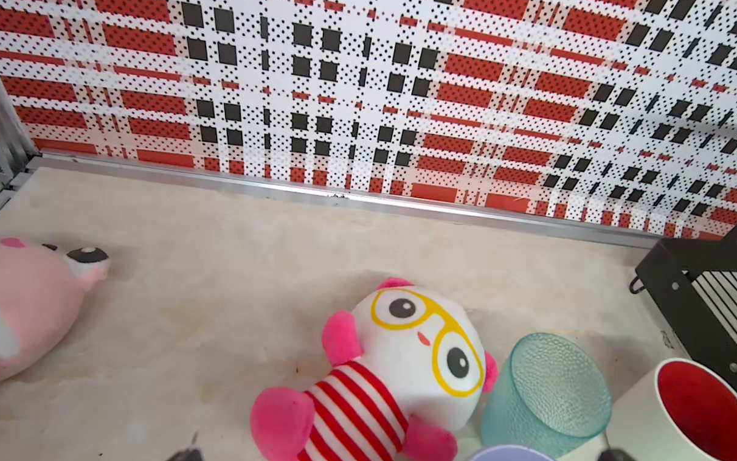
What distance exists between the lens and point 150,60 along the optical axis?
0.467 m

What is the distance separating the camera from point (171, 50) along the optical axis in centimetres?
45.9

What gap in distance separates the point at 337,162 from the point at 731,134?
53.9 cm

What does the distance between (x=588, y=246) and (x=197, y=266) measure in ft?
1.627

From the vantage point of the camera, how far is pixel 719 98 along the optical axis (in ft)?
1.621

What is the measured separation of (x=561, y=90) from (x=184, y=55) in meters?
0.438

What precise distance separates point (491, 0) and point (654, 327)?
398 millimetres

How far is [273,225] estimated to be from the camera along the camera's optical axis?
0.484 metres

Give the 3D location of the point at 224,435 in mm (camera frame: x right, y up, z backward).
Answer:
(-111, -149, -322)

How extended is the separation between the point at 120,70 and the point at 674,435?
613mm

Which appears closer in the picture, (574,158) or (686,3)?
(686,3)

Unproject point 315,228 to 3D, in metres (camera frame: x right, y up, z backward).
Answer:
(-0.061, 0.002, -0.490)

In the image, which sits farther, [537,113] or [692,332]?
[537,113]

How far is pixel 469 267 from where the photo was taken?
487mm

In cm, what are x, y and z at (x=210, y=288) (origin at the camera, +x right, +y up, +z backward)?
(-15.4, -5.4, -41.2)

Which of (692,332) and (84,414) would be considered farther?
(692,332)

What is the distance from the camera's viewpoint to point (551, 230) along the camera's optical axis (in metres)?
0.574

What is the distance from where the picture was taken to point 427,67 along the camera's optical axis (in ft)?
1.557

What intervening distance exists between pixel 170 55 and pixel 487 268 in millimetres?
424

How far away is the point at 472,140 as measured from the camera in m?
0.542

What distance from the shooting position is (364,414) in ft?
0.922

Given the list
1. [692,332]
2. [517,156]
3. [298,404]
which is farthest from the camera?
[517,156]

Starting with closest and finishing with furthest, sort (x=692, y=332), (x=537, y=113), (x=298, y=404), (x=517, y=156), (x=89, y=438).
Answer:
1. (x=298, y=404)
2. (x=89, y=438)
3. (x=692, y=332)
4. (x=537, y=113)
5. (x=517, y=156)
